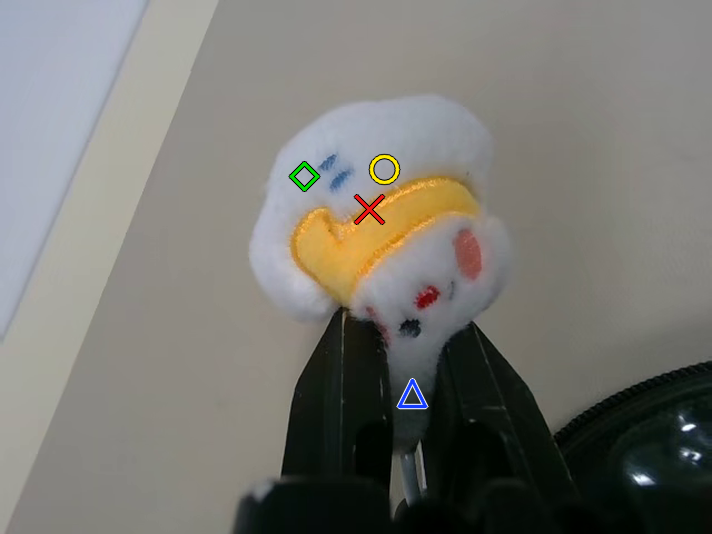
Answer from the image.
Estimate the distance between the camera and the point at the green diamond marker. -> 8.2 centimetres
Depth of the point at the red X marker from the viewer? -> 7.4 centimetres
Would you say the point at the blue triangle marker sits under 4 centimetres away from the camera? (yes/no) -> No
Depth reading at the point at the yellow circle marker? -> 7.5 centimetres
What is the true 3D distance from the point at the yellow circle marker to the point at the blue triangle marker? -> 3.8 centimetres
